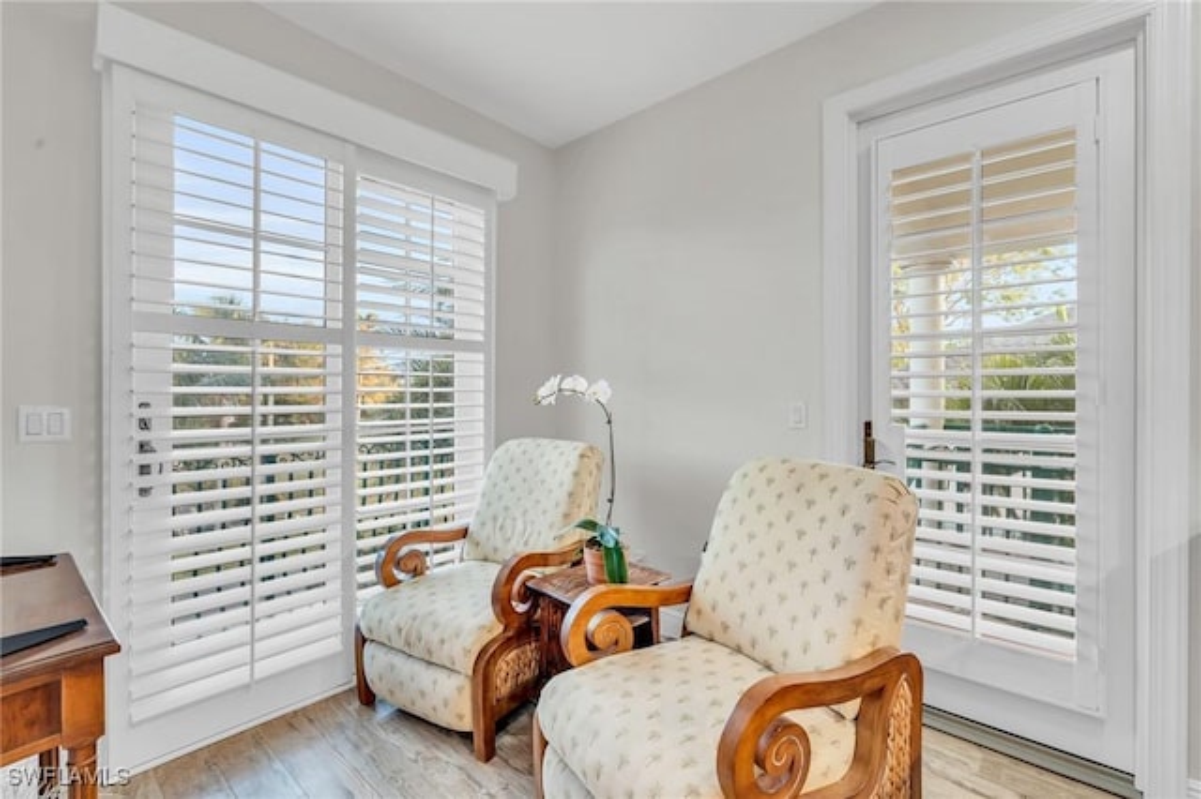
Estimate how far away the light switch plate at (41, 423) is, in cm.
179.0
